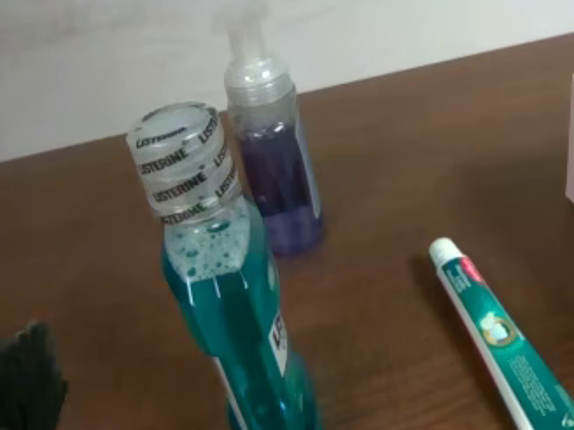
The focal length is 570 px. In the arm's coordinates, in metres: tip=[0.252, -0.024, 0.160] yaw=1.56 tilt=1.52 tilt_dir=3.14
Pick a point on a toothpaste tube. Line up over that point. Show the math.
Toothpaste tube: at (511, 367)
Where the gripper would land: below the picture
Gap right in the picture ≈ 0.059 m
Gap up in the picture ≈ 0.117 m
Picture right, in the arm's axes = (cos(yaw), sin(yaw)) = (cos(1.56), sin(1.56)) = (0.011, 1.000)
Picture up, in the arm's axes = (-sin(yaw), cos(yaw)) = (-1.000, 0.011)
Move = gap right × picture right + gap up × picture up = 0.059 × (0.011, 1.000) + 0.117 × (-1.000, 0.011) = (-0.116, 0.060) m
Target = tip + move = (0.252, -0.024) + (-0.116, 0.060) = (0.136, 0.036) m
Length of the move = √((-0.116)² + 0.060²) = 0.131 m
Lined up before moving (within 0.02 m)? 0.131 ≥ 0.02, so no
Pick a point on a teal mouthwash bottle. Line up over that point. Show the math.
Teal mouthwash bottle: at (228, 305)
Where the gripper would land: below the picture
Gap right in the picture ≈ -0.044 m
Gap up in the picture ≈ 0.069 m
Picture right, in the arm's axes = (cos(yaw), sin(yaw)) = (cos(1.56), sin(1.56)) = (0.011, 1.000)
Picture up, in the arm's axes = (-sin(yaw), cos(yaw)) = (-1.000, 0.011)
Move = gap right × picture right + gap up × picture up = -0.044 × (0.011, 1.000) + 0.069 × (-1.000, 0.011) = (-0.069, -0.043) m
Target = tip + move = (0.252, -0.024) + (-0.069, -0.043) = (0.183, -0.067) m
Length of the move = √((-0.069)² + (-0.043)²) = 0.081 m
Lined up before moving (within 0.02 m)? 0.081 ≥ 0.02, so no
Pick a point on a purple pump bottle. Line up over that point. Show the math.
Purple pump bottle: at (272, 142)
Where the gripper would land: below the picture
Gap right in the picture ≈ -0.056 m
Gap up in the picture ≈ 0.244 m
Picture right, in the arm's axes = (cos(yaw), sin(yaw)) = (cos(1.56), sin(1.56)) = (0.011, 1.000)
Picture up, in the arm's axes = (-sin(yaw), cos(yaw)) = (-1.000, 0.011)
Move = gap right × picture right + gap up × picture up = -0.056 × (0.011, 1.000) + 0.244 × (-1.000, 0.011) = (-0.245, -0.053) m
Target = tip + move = (0.252, -0.024) + (-0.245, -0.053) = (0.007, -0.077) m
Length of the move = √((-0.245)² + (-0.053)²) = 0.251 m
Lined up before moving (within 0.02 m)? 0.251 ≥ 0.02, so no
